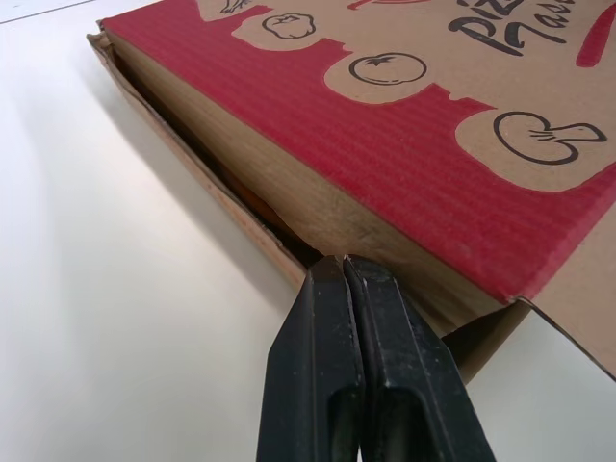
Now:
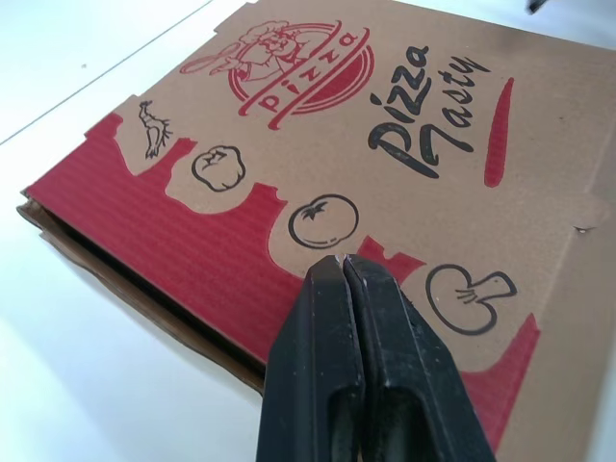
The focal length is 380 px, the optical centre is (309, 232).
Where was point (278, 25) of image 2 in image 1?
out of view
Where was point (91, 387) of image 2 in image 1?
[100, 223]
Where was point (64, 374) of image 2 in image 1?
[78, 206]
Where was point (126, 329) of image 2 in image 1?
[146, 184]
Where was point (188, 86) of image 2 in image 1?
out of view
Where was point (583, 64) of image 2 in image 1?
out of view
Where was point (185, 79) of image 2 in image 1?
out of view
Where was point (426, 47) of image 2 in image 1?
out of view
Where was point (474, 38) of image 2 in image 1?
out of view
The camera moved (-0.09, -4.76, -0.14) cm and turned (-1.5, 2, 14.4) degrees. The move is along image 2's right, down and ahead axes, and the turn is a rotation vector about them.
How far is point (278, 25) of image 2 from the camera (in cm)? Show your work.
In image 1: out of view, so can't triangulate
Depth ≈ 18.3 cm
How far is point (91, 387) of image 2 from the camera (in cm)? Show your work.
In image 1: (100, 223)
Lens distortion: small
Without the rotation = (100, 223) rotated by (1.5, -2, -14.4) degrees = (86, 268)
Disparity in y = 268 − 387 = -119 px
Pixels from centre = 268 − 232 = 36 px
Depth = (focal length × move down − pixels from centre × move ahead) ÷ disparity = (380 × (-4.76) − 36 × (-0.14)) ÷ (-119) = (-1808.8 − (-5.04)) ÷ (-119) = -1803.76 ÷ (-119) = 15.2 cm
